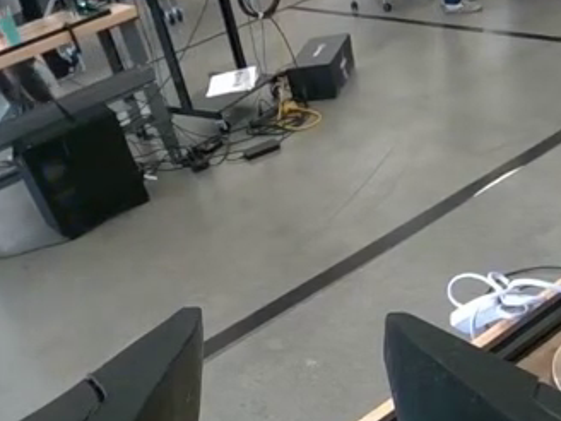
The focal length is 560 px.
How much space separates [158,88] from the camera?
111.48 inches

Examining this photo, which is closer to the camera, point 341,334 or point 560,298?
point 560,298

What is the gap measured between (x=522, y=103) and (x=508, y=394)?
114.45 inches

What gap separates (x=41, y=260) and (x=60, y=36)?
3.312 feet

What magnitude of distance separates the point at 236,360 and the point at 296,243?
601mm

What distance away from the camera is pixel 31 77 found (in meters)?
2.648

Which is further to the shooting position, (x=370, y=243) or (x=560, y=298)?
(x=370, y=243)

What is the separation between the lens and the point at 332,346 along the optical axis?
168.7cm

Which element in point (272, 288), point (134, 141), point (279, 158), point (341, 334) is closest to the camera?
point (341, 334)

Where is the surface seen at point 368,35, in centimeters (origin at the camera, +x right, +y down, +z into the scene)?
(62.2, -125.3, 407.6)

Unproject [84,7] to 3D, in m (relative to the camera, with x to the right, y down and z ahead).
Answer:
(-0.952, -0.981, 2.663)

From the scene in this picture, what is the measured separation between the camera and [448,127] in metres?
2.674

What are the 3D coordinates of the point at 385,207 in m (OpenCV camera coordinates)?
(0.415, -0.008, 2.249)

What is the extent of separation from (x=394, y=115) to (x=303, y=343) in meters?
1.570

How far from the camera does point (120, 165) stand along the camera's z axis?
2.576 metres

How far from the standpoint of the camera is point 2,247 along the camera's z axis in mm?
2659

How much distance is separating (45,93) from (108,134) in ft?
1.774

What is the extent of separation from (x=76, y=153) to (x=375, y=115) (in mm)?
1520

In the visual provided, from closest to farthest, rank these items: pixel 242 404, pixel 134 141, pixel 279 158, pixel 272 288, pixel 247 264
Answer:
1. pixel 242 404
2. pixel 272 288
3. pixel 247 264
4. pixel 279 158
5. pixel 134 141

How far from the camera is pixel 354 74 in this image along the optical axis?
3.509 m

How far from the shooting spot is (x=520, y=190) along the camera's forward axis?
2.143m

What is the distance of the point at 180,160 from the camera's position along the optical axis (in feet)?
9.677
